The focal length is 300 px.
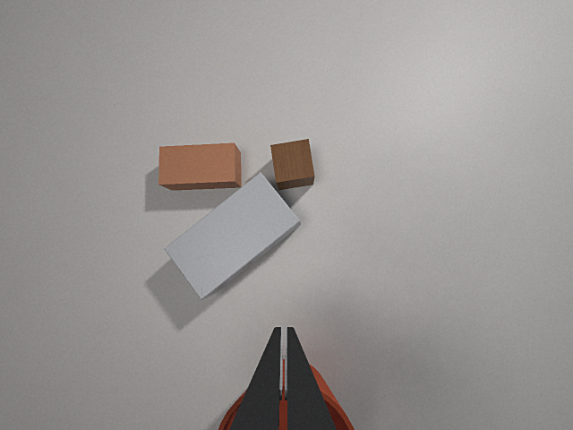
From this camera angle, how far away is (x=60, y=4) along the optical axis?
1.045ft

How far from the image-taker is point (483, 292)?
0.261 metres

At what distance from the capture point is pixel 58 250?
287 millimetres

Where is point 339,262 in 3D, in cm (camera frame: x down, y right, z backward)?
(4.3, 4.9, -27.1)

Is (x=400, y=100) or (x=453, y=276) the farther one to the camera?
(x=400, y=100)

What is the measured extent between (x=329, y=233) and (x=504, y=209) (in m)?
0.158

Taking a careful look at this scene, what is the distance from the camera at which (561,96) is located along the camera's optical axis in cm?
27.7

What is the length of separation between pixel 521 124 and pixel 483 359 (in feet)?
0.703

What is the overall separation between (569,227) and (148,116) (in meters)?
0.406

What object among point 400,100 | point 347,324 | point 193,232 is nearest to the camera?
point 193,232

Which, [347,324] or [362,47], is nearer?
[347,324]

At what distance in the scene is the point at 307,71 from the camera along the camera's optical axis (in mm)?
294

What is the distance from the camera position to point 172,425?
0.863 ft

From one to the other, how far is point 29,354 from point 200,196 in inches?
8.50

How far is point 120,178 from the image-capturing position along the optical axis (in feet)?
0.959

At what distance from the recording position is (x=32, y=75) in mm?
311

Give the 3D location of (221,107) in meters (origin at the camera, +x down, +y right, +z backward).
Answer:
(-0.107, -0.064, -0.295)

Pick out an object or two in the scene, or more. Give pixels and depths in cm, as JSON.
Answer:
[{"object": "cube", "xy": [293, 164], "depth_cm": 25.0}, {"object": "block", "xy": [200, 167], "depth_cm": 26.1}, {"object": "box", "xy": [232, 236], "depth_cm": 24.2}]
